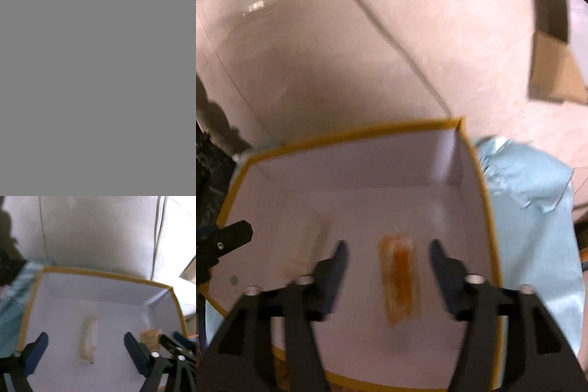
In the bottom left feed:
> Tell me if the pale grain bar at (88, 337) would slide into a 60 mm opening without touching the sides. (yes/no)
yes
> Checking: how far is the yellow-rimmed box at (29, 305) from my camera right now? No need to be exact.
Close to 152 mm.
> Tell me the distance from the camera to the pale grain bar at (88, 337). No need to be exact.
About 247 mm.
> Compute the norm of the vector from the yellow-rimmed box at (29, 305) to the pale grain bar at (88, 337). No need to be exact.
Around 157 mm, point to point.
